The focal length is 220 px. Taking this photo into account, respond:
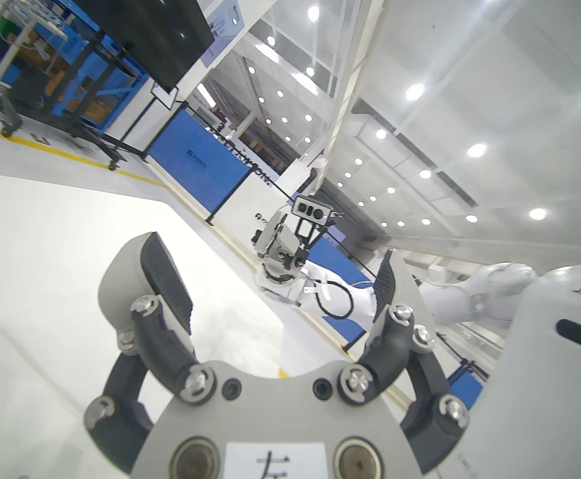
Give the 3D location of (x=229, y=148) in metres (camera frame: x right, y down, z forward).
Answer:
(-0.874, -1.510, 3.526)

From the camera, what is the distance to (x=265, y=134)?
672.0cm

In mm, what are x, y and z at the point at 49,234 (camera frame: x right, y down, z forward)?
(-346, -9, 298)

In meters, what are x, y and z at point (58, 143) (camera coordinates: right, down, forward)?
(-2.029, -0.880, 1.799)

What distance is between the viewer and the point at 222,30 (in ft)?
9.525

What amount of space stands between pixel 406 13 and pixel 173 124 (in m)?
3.427

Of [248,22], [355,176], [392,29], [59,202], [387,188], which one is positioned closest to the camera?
[59,202]

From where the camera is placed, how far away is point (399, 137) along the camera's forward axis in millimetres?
3967

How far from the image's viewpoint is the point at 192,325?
0.396 metres

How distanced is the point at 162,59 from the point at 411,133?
146.27 inches

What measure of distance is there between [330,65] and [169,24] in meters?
2.848

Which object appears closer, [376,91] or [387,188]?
[376,91]

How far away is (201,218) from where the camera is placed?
344.7cm

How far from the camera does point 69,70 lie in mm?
1533

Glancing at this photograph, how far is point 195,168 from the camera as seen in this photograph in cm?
348.7

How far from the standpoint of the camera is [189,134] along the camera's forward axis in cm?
341.3

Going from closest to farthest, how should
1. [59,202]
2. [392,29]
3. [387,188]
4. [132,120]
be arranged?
[59,202] < [392,29] < [132,120] < [387,188]

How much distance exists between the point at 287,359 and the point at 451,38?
3684mm

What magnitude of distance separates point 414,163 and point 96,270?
5069mm

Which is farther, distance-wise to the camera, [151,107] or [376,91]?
[376,91]

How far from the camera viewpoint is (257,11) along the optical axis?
3.067 meters

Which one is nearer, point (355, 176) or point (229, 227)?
point (229, 227)

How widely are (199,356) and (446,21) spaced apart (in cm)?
341.1
